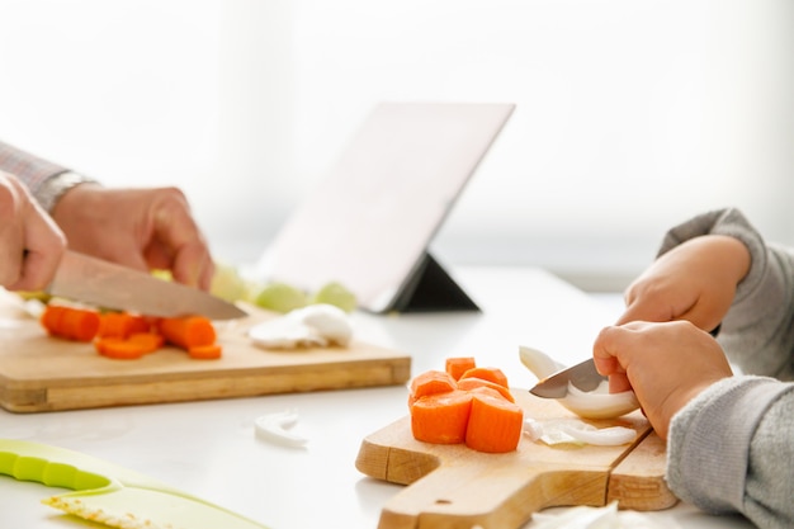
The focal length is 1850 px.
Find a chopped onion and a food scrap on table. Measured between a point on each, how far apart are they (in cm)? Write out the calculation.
Chopped onion: at (577, 396), depth ~ 124.4 cm
Food scrap on table: at (279, 428), depth ~ 126.8 cm
Offset across the image ~ 20.3 cm
Depth offset = 126.8 - 124.4 = 2.4 cm
Total distance = sqrt(offset across the image**2 + depth offset**2) = sqrt(20.3**2 + 2.4**2) = 20.4 cm
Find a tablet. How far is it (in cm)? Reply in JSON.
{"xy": [387, 207], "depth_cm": 179.6}
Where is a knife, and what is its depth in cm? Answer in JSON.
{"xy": [132, 291], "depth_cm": 145.1}
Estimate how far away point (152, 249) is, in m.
1.611
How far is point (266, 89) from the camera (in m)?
2.220
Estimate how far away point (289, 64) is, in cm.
222.5
